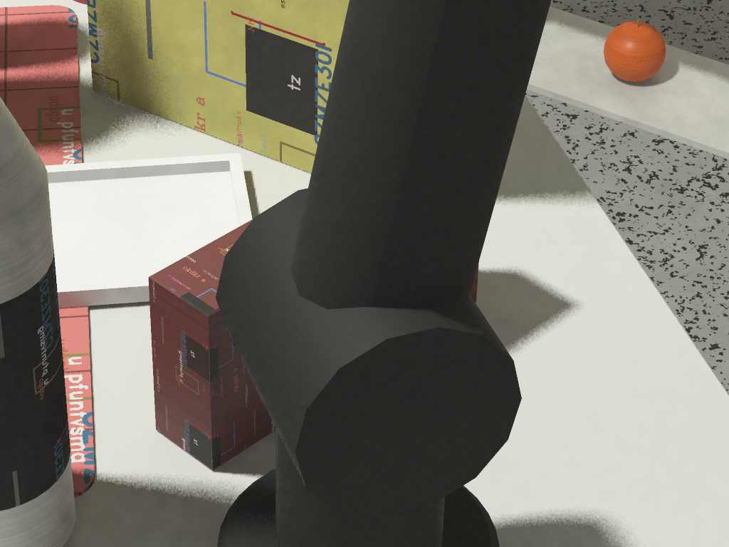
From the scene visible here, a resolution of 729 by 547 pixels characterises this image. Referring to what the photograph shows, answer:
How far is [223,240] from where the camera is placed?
98.4 centimetres

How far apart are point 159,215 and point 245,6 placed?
12.3 cm

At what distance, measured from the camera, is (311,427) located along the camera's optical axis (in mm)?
794

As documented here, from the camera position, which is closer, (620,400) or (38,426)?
(38,426)

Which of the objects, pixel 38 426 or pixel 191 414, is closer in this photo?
pixel 38 426

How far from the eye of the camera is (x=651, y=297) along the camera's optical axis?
111.0 centimetres

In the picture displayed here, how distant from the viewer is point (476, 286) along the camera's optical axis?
1096 millimetres

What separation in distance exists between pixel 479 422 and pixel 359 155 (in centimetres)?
12.4

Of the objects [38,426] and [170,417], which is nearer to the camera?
[38,426]

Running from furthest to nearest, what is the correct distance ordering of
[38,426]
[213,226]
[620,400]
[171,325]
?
1. [213,226]
2. [620,400]
3. [171,325]
4. [38,426]

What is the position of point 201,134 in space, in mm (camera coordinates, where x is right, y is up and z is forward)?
(-94, 80, 1222)

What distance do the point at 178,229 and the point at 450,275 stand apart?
1.210 feet

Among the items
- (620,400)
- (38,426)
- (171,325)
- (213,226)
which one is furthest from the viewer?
(213,226)

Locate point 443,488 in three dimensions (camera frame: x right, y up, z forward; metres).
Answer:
(0.031, -0.085, 0.839)

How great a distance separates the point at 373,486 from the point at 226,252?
19.1 centimetres

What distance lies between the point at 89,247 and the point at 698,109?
1831 mm

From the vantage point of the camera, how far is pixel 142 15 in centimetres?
120.0

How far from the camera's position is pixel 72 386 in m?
1.040

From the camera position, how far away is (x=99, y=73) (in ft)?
4.084

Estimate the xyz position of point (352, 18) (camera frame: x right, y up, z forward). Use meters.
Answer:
(-0.004, 0.091, 0.760)

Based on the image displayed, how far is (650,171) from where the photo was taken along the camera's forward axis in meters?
2.743

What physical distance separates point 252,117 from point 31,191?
0.366 meters

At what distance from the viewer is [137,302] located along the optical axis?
109.7 centimetres
